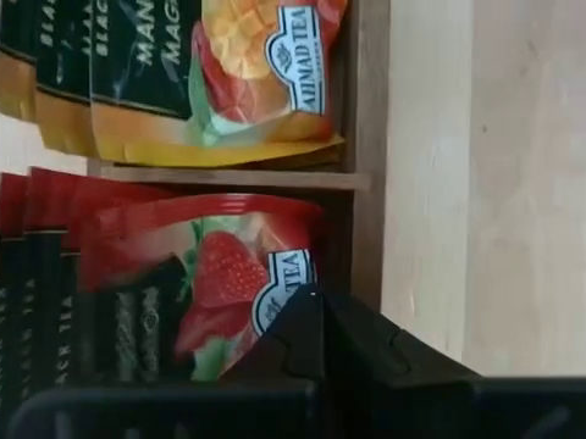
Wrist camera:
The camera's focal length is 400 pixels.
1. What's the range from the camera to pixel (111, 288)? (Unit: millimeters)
approx. 94 mm
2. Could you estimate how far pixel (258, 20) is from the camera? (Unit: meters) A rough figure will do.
approx. 0.10 m
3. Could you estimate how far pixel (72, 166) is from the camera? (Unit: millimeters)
approx. 144 mm
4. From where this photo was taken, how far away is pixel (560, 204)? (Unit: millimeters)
approx. 144 mm
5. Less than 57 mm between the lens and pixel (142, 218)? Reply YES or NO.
NO
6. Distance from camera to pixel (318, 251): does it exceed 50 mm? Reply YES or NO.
YES
